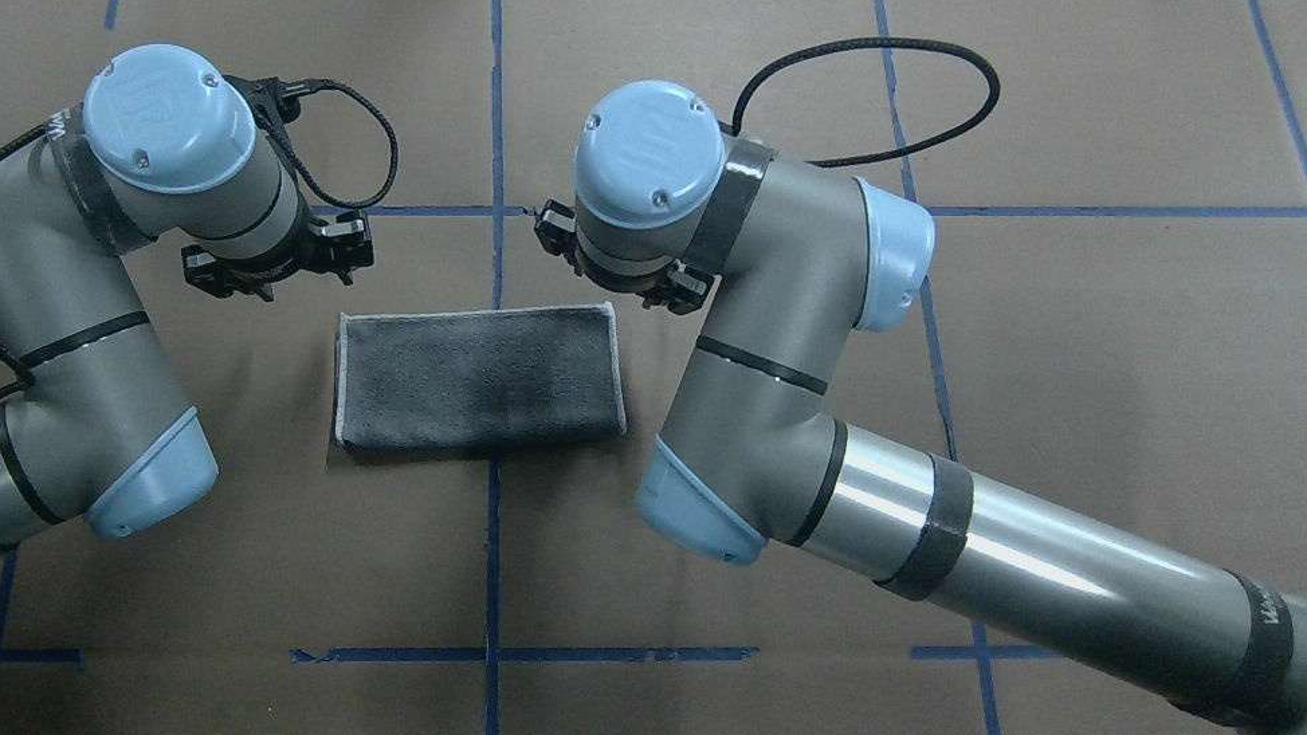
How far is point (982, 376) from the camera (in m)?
0.840
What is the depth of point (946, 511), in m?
0.480
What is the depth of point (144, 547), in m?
0.785
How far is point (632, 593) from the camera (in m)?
0.772
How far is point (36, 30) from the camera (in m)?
0.972
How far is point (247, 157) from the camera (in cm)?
51.6
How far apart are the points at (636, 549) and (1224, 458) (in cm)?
52.4
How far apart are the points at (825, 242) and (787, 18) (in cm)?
57.8
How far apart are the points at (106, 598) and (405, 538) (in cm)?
24.7
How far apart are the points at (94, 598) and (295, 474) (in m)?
0.186
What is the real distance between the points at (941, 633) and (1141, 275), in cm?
40.1
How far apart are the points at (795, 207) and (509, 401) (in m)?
0.385
